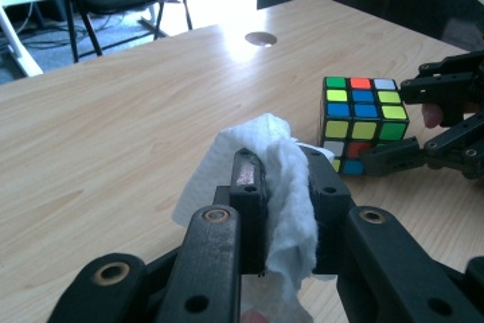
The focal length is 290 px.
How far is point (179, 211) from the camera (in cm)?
16.2
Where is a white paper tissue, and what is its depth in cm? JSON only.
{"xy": [261, 135], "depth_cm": 10.2}
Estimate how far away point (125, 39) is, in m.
1.650
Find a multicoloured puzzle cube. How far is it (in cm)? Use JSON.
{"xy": [363, 119], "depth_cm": 19.8}
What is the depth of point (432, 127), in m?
0.245
